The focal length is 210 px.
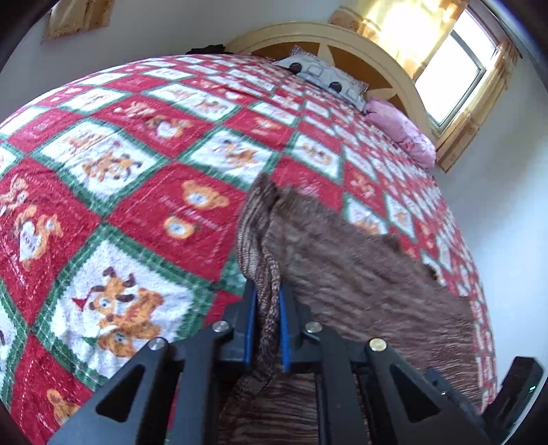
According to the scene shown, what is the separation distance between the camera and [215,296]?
12.3 centimetres

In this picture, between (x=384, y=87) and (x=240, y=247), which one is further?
(x=384, y=87)

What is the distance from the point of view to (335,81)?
0.978 meters

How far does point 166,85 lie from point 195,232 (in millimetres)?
316

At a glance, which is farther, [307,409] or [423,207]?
[423,207]

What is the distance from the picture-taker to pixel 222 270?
0.136 m

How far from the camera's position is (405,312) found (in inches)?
6.81

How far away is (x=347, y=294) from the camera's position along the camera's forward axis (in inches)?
5.99

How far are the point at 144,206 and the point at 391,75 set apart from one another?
1.733 m

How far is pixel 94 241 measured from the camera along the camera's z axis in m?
0.103

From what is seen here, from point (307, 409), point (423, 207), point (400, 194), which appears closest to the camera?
point (307, 409)

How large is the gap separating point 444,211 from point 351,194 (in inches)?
30.95

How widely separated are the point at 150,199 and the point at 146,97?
0.214m

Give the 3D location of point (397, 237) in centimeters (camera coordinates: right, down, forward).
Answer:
(16.6, 0.5, 23.1)

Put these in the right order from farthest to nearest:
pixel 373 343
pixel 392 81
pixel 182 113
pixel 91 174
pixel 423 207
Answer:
pixel 392 81, pixel 423 207, pixel 182 113, pixel 91 174, pixel 373 343

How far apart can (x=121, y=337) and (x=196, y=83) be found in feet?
1.390

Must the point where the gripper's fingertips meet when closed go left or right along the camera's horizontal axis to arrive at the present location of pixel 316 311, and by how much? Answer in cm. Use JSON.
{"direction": "right", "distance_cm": 3.4}

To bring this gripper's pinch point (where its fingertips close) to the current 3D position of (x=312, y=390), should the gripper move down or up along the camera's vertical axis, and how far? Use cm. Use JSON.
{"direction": "down", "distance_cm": 5.8}

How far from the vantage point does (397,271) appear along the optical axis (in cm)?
20.0

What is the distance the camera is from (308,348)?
2.71 inches

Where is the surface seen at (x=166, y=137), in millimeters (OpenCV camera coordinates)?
(-110, -105, 193)

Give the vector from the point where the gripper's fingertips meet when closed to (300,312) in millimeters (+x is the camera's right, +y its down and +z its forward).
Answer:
(15, 1, -42)

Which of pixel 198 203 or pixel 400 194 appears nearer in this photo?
pixel 198 203

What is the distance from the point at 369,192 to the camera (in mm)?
305

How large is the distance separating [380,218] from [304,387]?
0.258m

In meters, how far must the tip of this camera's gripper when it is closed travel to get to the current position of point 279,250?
0.028

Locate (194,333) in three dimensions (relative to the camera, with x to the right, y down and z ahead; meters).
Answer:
(-0.042, 0.057, 0.104)
